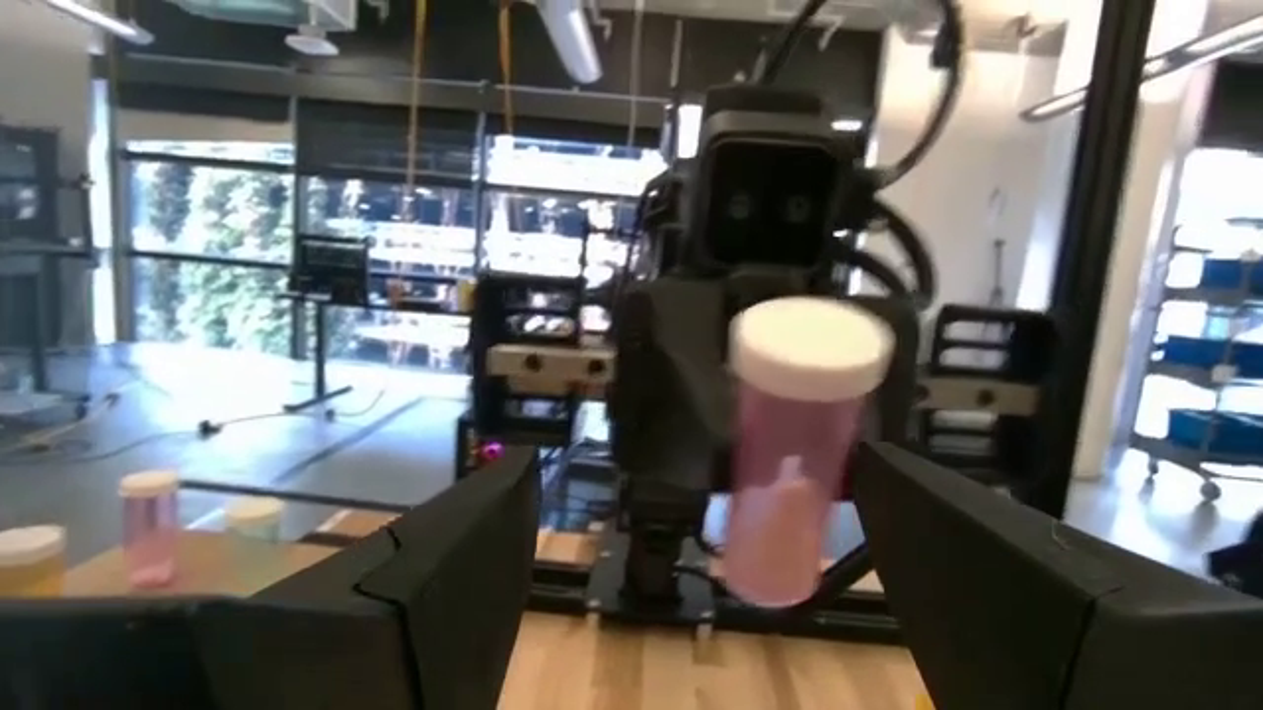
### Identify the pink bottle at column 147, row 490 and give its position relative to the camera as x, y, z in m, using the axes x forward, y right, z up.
(0.340, -0.264, -0.069)

